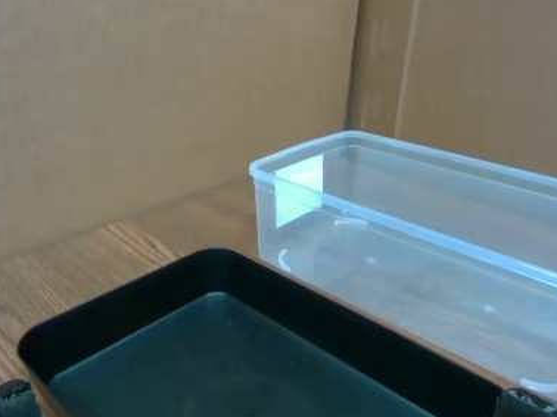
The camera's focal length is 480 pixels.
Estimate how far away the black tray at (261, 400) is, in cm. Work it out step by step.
Actual size ≈ 29.2 cm
Edge pixels: (34, 375), (478, 375)
Apparent size = 478 − 34 = 444 px
Distance = focal length × actual size ÷ apparent size = 480 × 29.2 ÷ 444 = 31.6 cm
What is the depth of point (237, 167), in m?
0.668
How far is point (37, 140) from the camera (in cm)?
46.1
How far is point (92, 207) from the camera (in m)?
0.529
